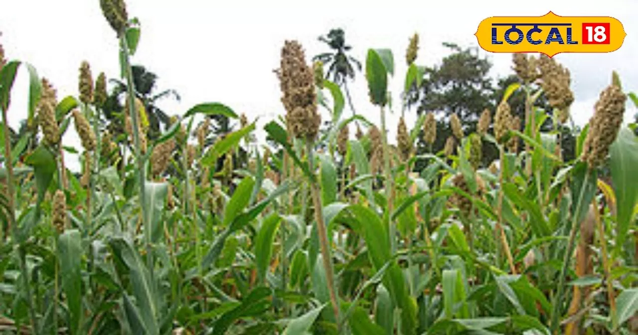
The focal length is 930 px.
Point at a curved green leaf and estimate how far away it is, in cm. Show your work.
Position in the image: (265, 244)
Edge pixels: (259, 280), (271, 214)
Apparent size = √((271 - 259)² + (280 - 214)²) = 67 px
Physical size ≈ 18.2 cm
Depth = focal length × physical size / apparent size = 930 × 18.2 / 67 = 252.6 cm
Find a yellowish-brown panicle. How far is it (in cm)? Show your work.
Position in the image: (298, 91)
Edge pixels: (289, 41), (307, 139)
Apparent size = √((307 - 289)² + (139 - 41)²) = 100 px
Physical size ≈ 22.6 cm
Depth = focal length × physical size / apparent size = 930 × 22.6 / 100 = 210.2 cm
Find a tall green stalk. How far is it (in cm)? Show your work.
Position in the image: (138, 151)
Edge pixels: (121, 34), (152, 279)
Apparent size = √((152 - 121)² + (279 - 34)²) = 247 px
Physical size ≈ 65.3 cm
Depth = focal length × physical size / apparent size = 930 × 65.3 / 247 = 245.9 cm
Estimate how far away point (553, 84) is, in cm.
281.9
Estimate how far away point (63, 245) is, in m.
2.449
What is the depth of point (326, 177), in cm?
255.5
